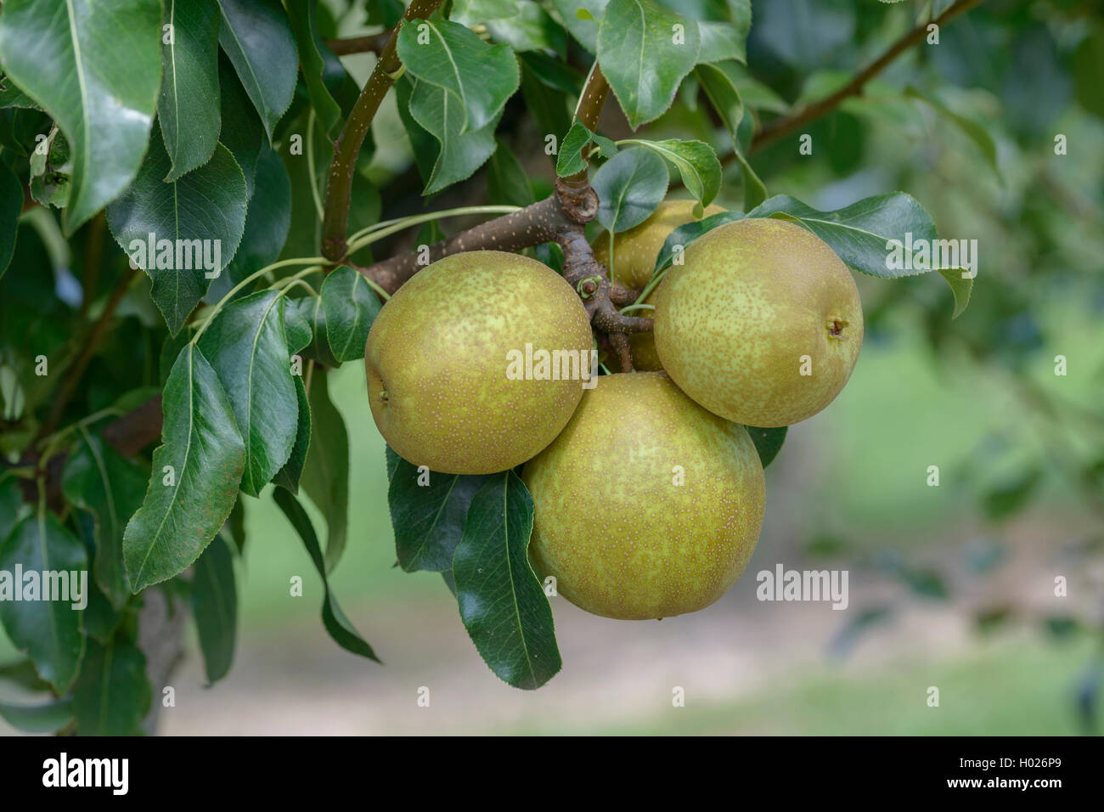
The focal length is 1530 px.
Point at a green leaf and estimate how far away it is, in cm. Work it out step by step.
Pixel: (187, 476)
Edges: (160, 580), (209, 363)
Size in the image = √((209 - 160)² + (580 - 363)²) = 222 px
Physical size ≈ 6.6 cm
Distance from the camera = focal length × physical size / size in the image = 1530 × 6.6 / 222 = 45.5 cm
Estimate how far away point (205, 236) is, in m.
0.456
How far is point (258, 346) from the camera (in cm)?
47.5
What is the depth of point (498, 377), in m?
0.448
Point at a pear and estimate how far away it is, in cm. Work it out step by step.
Pixel: (644, 500)
Edges: (611, 616), (677, 388)
Size in the image = √((677 - 611)² + (616 - 388)²) = 237 px
Physical size ≈ 7.3 cm
Distance from the camera = focal length × physical size / size in the image = 1530 × 7.3 / 237 = 47.1 cm
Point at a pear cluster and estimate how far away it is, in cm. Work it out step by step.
Pixel: (621, 432)
Edges: (378, 423), (850, 370)
Size in the image = √((850 - 378)² + (423 - 370)²) = 475 px
Physical size ≈ 14.4 cm
Distance from the camera = focal length × physical size / size in the image = 1530 × 14.4 / 475 = 46.4 cm
